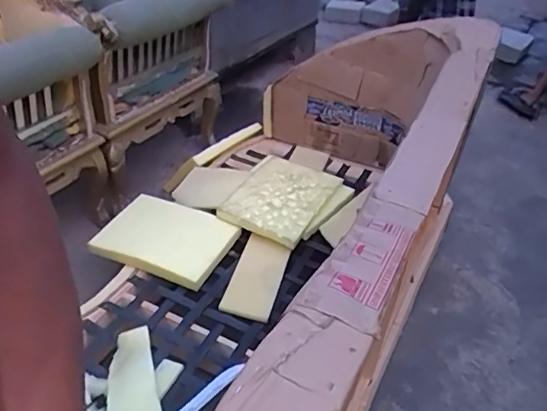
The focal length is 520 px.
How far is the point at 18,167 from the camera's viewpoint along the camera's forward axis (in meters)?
0.339

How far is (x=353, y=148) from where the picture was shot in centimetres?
179.9

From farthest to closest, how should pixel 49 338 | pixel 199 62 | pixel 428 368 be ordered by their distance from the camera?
pixel 199 62 > pixel 428 368 > pixel 49 338

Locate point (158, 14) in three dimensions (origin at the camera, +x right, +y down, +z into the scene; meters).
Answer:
(-0.378, -0.630, 1.712)

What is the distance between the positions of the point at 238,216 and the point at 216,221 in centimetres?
7.6

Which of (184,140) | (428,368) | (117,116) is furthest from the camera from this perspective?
(184,140)

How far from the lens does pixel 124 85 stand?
159.9 cm

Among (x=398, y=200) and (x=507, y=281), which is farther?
(x=507, y=281)

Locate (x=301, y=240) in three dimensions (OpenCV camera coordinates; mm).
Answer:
(79, 98, 1472)

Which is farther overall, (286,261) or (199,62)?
(199,62)

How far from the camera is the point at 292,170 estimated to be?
165.0 cm

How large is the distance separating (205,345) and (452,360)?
0.698 metres

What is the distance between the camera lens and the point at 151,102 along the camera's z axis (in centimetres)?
171.0

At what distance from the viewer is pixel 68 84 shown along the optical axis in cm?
145.0

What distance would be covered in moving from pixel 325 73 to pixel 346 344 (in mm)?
1228

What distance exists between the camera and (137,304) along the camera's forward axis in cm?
132.0

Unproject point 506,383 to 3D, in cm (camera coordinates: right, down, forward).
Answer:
(61.7, 47.2, 137.6)

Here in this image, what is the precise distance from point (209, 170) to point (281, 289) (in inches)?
20.41

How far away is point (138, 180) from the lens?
196.4 centimetres

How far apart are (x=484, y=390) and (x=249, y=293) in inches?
26.01

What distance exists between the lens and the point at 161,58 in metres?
1.707

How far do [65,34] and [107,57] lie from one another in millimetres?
153
